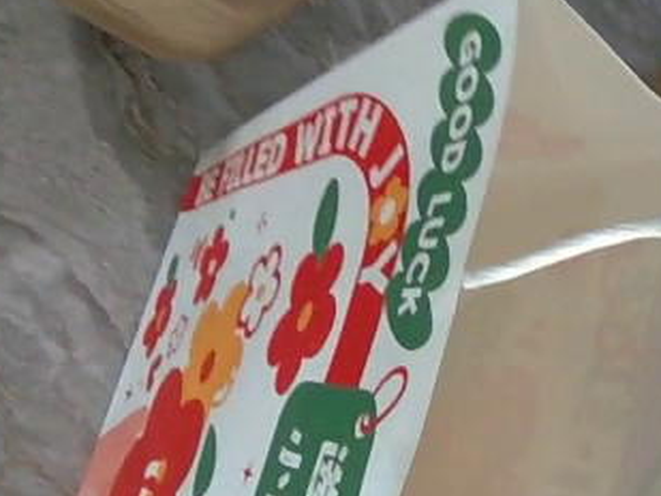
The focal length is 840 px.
Estimate the real-world distance between point 155,439 and point 283,274.
A) 10.4 cm
B) 46.1 cm
C) 21.9 cm

A) 10.4 cm

Measured from the camera, is point 336,101 farther than point 332,373?
A) Yes
B) No

A) Yes

distance from point 332,373 to point 456,93?
A) 16.7 cm
B) 7.7 cm
C) 78.2 cm
D) 36.2 cm

B) 7.7 cm

What's the camera depth reading for point 13,411?
A) 39.3 cm
B) 20.7 cm

A) 39.3 cm

What's the depth of point 283,274 in this frame?
A) 14.6 cm
B) 27.0 cm

B) 27.0 cm

Estimate how far point 336,101 lies from point 13,411 in the physical scene.
A) 22.3 cm
B) 14.6 cm

A) 22.3 cm

Okay, point 456,93 versus point 155,439: which one's closer to the camera?
A) point 155,439
B) point 456,93

B) point 456,93

